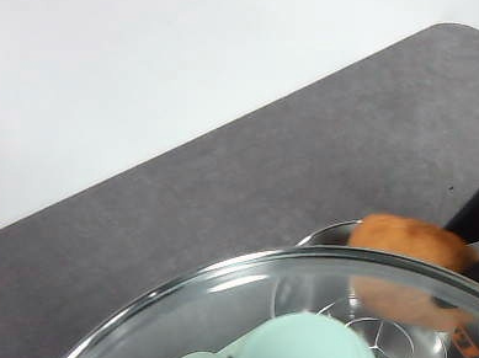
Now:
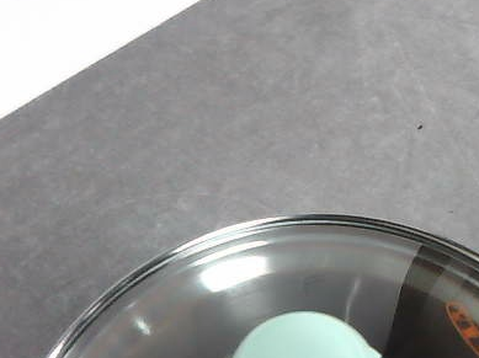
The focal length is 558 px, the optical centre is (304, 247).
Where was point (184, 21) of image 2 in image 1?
[303, 95]
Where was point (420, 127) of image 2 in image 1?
[451, 188]
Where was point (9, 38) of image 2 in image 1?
[202, 95]
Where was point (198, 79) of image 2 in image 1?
[311, 136]
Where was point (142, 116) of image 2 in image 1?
[274, 154]
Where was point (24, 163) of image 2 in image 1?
[200, 173]
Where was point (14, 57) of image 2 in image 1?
[202, 107]
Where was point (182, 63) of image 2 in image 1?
[301, 123]
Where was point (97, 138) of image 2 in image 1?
[246, 164]
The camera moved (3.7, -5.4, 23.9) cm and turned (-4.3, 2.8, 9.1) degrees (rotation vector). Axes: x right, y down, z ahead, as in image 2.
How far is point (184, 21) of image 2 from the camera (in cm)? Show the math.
Match in image 1: (303, 95)
Lens distortion: small
Without the rotation = (303, 95) rotated by (4.3, -2.8, -9.1) degrees = (247, 53)
Shift in x = 247 - 184 = 63 px
Pixels from centre = 247 - 304 = -57 px
Depth = (focal length × move right - pixels from centre × move ahead) / shift = (558 × 3.7 - (-57) × 23.9) / 63 = (2064.6 - (-1362.3)) / 63 = 3426.9 / 63 = 54.4 cm
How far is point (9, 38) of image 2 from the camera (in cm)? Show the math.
Match in image 1: (202, 95)
Lens distortion: small
Without the rotation = (202, 95) rotated by (4.3, -2.8, -9.1) degrees = (144, 68)
Shift in x = 144 - 9 = 135 px
Pixels from centre = 144 - 304 = -160 px
Depth = (focal length × move right - pixels from centre × move ahead) / shift = (558 × 3.7 - (-160) × 23.9) / 135 = (2064.6 - (-3824)) / 135 = 5888.6 / 135 = 43.6 cm
